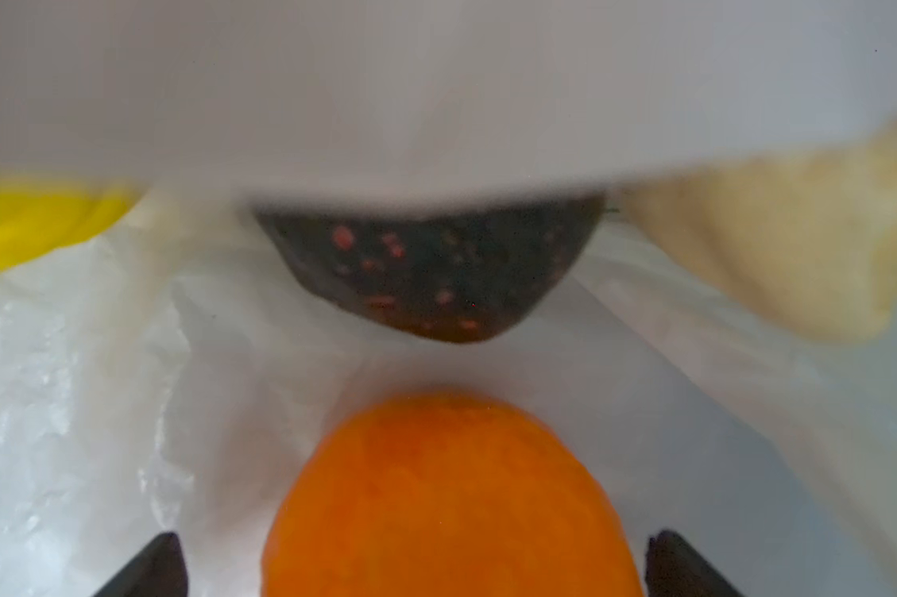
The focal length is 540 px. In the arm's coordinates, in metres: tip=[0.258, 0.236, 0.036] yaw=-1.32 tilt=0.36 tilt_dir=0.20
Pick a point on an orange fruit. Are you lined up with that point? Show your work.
Orange fruit: at (455, 577)
Where the gripper would land: (410, 558)
Error right in the image ≈ 0.006 m
Error up in the image ≈ 0.008 m (measured parallel to the ground, though from here the point appears below the landing spot)
Image right, in the arm's axes = (cos(yaw), sin(yaw)) = (cos(-1.32), sin(-1.32)) = (0.248, -0.969)
Image up, in the arm's axes = (-sin(yaw), cos(yaw)) = (0.969, 0.248)
Move = error right × image right + error up × image up = 0.006 × (0.248, -0.969) + 0.008 × (0.969, 0.248) = (0.009, -0.004) m
Goal = tip + move = (0.258, 0.236) + (0.009, -0.004) = (0.267, 0.232) m
Distance to move = √(0.009² + (-0.004)²) = 0.010 m
Lined up (within 0.02 m)? 0.010 < 0.02, so yes
